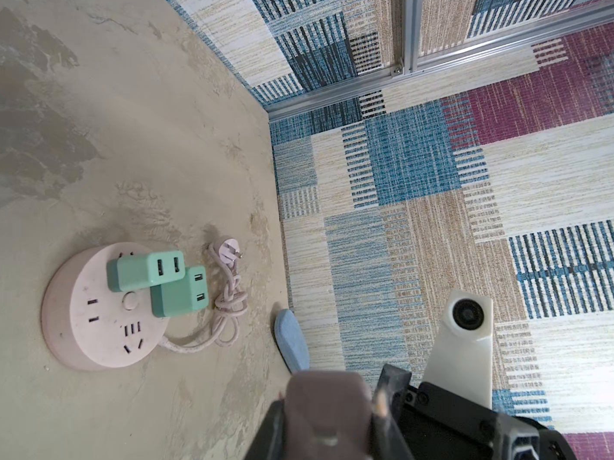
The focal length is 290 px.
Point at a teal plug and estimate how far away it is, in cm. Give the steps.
Pixel: (140, 270)
Edge pixels: (144, 254), (147, 287)
Size in the image = sqrt((147 - 144)**2 + (287 - 254)**2) = 33 px
Actual size ~ 2.7 cm
Distance = focal length * actual size / size in the image = 290 * 2.7 / 33 = 23.7 cm
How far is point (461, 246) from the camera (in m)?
0.637
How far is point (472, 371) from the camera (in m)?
0.207
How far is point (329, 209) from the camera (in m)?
0.730
